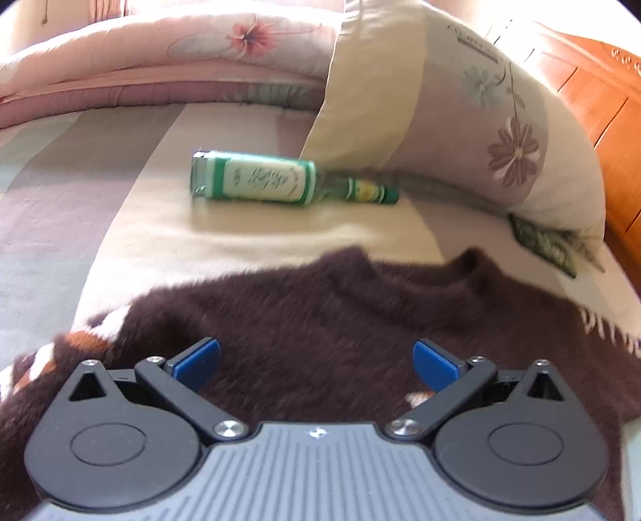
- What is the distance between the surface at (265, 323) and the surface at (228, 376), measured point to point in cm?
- 4.6 centimeters
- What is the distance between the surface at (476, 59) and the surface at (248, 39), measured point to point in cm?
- 34.8 centimeters
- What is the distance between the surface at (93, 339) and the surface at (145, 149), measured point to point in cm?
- 29.7 centimeters
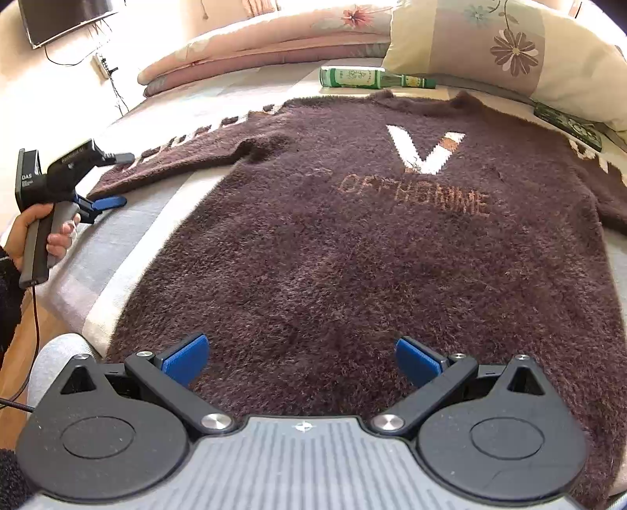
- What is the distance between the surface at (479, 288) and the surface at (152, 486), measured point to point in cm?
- 21.2 centimeters
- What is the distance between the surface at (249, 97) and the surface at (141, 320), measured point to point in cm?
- 55.8 centimeters
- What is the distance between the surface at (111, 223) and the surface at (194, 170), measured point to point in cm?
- 15.0 centimeters
